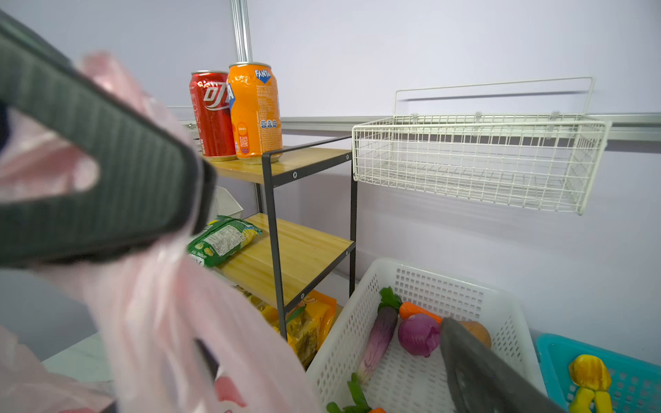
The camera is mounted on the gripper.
what's the side-to-side gap from the fingers to the white basket located at [407, 386]
Use mm. Answer in a sentence.
The off-center distance of the white basket located at [407, 386] from the gripper centerline is 135 mm to the right.
Relative to my fingertips, how far to the side is the purple onion located at [418, 334], in mm? Answer in a sentence.
To line the gripper up with the purple onion located at [418, 334], it needs to move 162 mm to the right.
Along the approach direction, how far must the gripper still advance to reach the purple onion located at [418, 334], in mm? Answer in a sentence.
Measured along the approach axis, the fingertips are short of the purple onion located at [418, 334] by 194 mm.
How far forward of the tool tip is the white basket located at [407, 386], along the tool axis, in mm? Answer in a sentence.
For the fingertips to be even with the white basket located at [407, 386], the arm must advance 145 mm.
